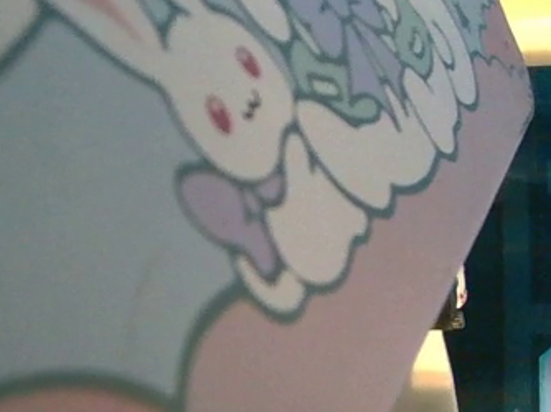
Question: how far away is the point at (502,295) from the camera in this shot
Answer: 25.7 inches

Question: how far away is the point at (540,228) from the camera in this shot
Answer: 25.7 inches

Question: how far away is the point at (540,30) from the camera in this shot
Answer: 17.6 inches

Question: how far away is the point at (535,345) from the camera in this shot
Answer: 25.0 inches

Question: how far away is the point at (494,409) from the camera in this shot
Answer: 25.0 inches

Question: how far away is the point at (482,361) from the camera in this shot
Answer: 25.4 inches

